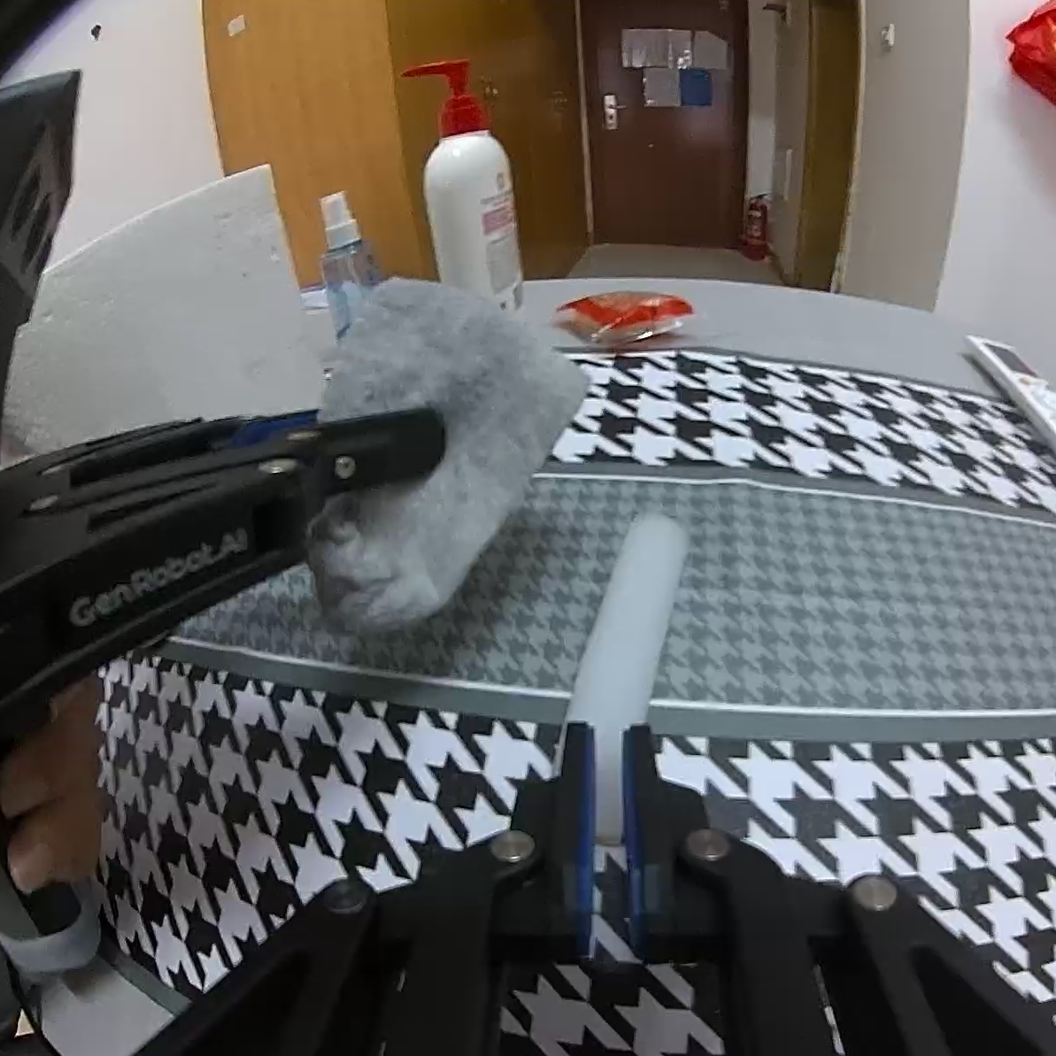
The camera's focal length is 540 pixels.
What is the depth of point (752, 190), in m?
2.687
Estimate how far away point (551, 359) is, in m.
0.150
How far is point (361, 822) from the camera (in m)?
0.133
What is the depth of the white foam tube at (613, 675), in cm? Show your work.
Real span ≈ 2.2 cm
Edges: (578, 668), (653, 684)
Span in pixels = √((653 - 578)² + (684 - 668)²) = 77 px
Distance = focal length × real span / span in pixels = 540 × 2.2 / 77 = 15.4 cm
